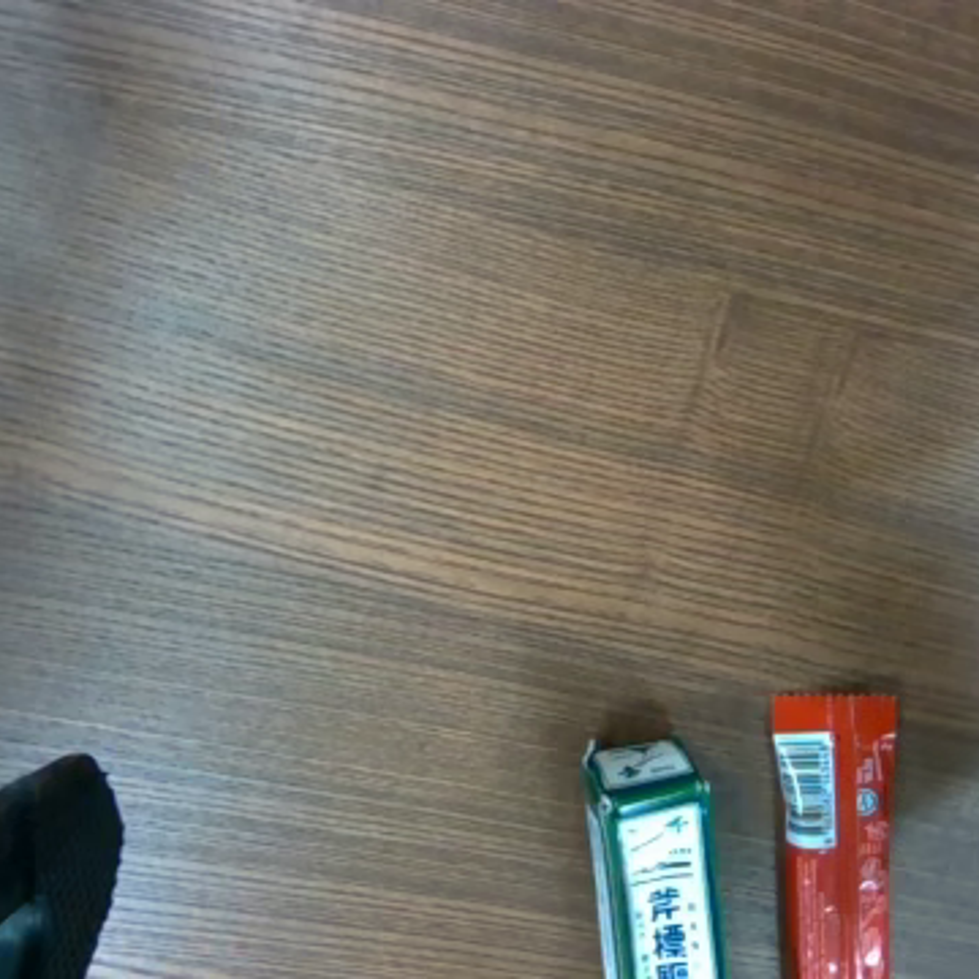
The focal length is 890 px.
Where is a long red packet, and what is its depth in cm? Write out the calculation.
Pixel: (833, 730)
Edges: (787, 836), (890, 836)
Size in pixels = 890 − 787 = 103 px
Real size ≈ 3.0 cm
Distance from the camera = focal length × real size / size in pixels = 890 × 3.0 / 103 = 25.9 cm
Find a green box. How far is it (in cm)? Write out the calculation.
Pixel: (651, 814)
Edges: (594, 866), (713, 855)
Size in pixels = √((713 − 594)² + (866 − 855)²) = 120 px
Real size ≈ 3.1 cm
Distance from the camera = focal length × real size / size in pixels = 890 × 3.1 / 120 = 23.0 cm
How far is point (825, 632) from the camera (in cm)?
25.1
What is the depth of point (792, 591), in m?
0.25
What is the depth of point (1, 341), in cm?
22.0
